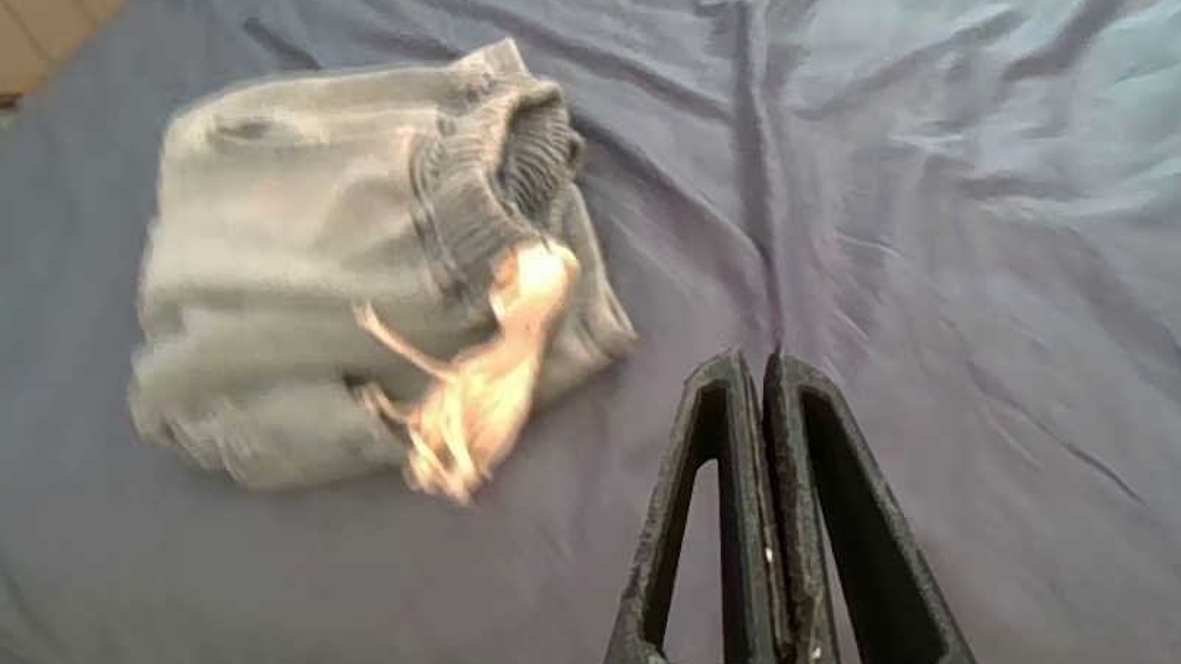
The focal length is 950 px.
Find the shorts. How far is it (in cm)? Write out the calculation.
Location: (317, 282)
Edge pixels: (140, 315), (585, 214)
Apparent size = √((585 - 140)² + (315 - 214)²) = 456 px
Physical size ≈ 24.5 cm
Depth = focal length × physical size / apparent size = 950 × 24.5 / 456 = 51.0 cm
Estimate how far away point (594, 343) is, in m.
0.512
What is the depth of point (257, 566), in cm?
49.4
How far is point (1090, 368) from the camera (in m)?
0.479
